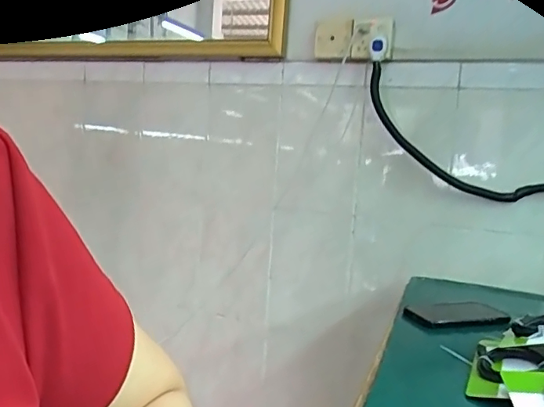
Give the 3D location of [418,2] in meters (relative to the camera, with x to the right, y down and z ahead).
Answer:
(0.328, -0.449, 1.138)

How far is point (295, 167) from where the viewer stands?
49.43 inches

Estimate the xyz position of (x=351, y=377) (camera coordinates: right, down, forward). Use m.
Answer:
(0.179, 0.392, 1.144)

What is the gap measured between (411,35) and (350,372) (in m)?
0.780

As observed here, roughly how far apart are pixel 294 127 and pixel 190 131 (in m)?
0.294

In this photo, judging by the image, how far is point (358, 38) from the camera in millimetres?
1109

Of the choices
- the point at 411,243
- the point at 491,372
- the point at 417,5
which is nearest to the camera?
the point at 491,372

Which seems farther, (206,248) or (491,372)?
(206,248)

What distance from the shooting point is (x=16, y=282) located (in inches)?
8.50

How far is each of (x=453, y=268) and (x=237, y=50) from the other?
2.450 ft

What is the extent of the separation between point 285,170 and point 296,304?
0.333 metres

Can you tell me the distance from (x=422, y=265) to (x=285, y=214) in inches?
13.93

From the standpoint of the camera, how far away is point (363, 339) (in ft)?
3.838

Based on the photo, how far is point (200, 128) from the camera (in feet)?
4.431

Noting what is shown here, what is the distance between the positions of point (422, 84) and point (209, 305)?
77.4 cm

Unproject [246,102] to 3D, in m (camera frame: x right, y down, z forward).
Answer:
(-0.065, -0.257, 1.298)

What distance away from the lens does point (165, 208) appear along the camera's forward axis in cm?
138.5

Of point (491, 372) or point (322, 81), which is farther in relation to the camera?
point (322, 81)

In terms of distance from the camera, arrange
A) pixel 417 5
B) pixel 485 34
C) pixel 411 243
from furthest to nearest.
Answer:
pixel 411 243, pixel 417 5, pixel 485 34

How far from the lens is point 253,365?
49.49 inches

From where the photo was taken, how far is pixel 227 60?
1.305 m

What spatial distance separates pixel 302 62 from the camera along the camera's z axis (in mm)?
1196
